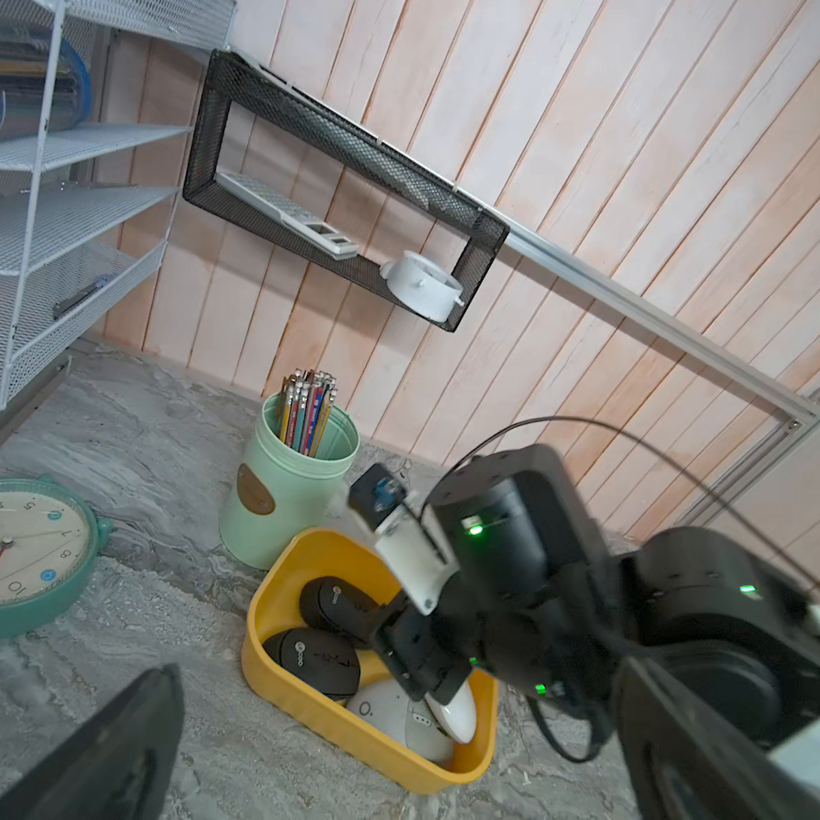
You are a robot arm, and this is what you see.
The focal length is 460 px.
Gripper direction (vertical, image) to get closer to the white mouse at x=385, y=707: down.
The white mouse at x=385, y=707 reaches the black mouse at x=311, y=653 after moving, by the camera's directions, 6.6cm to the left, 4.1cm up and 0.7cm forward.
